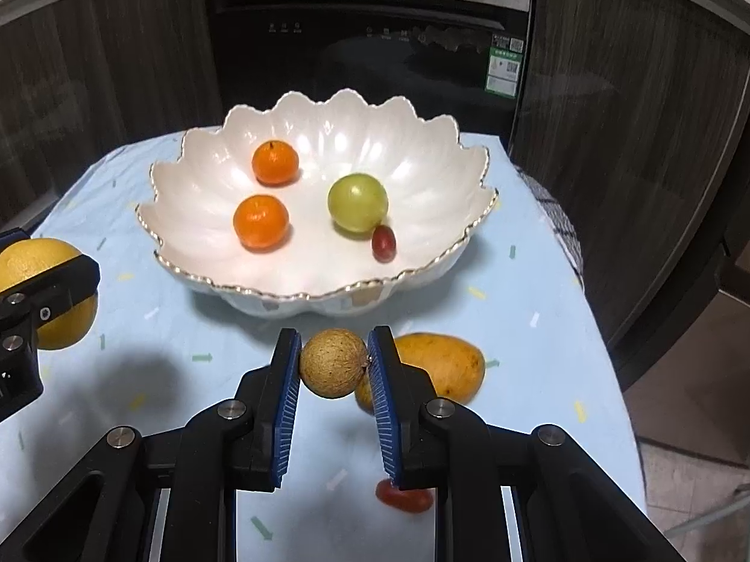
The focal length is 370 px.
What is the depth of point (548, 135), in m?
0.441
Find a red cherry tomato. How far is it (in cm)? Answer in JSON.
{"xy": [416, 501], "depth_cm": 15.3}
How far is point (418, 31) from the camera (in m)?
0.451
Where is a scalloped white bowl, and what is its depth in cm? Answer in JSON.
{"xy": [433, 177], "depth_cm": 33.4}
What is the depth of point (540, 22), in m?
0.352
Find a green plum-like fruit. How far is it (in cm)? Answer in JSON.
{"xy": [356, 199], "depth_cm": 28.7}
